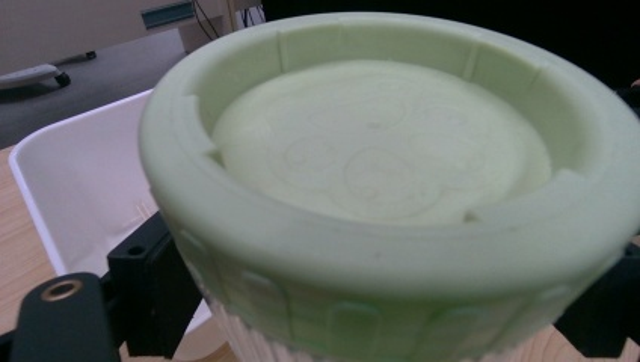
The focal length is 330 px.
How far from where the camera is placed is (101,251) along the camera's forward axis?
0.222 m

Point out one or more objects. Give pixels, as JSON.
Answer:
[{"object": "cup", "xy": [376, 151]}]

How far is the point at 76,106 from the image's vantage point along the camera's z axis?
4.903 feet

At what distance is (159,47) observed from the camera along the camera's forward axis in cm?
197.6

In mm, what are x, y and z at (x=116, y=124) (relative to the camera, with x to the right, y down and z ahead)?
(-133, -37, 213)

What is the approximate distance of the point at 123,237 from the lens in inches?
9.35

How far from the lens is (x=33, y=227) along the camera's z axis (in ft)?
0.821

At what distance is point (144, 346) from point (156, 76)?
6.309 ft

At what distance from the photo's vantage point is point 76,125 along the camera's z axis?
197 mm

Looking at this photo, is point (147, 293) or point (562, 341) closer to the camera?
point (147, 293)

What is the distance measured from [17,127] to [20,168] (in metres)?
1.678

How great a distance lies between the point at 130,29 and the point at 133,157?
1314mm

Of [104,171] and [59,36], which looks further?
[59,36]

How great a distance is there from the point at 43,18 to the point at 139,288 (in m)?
1.459

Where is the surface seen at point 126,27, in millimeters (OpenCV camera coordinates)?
(-741, -586, 1240)

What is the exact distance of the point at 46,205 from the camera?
0.535 ft

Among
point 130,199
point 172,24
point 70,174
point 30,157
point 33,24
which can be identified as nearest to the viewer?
point 30,157

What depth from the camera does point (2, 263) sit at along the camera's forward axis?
8.96 inches
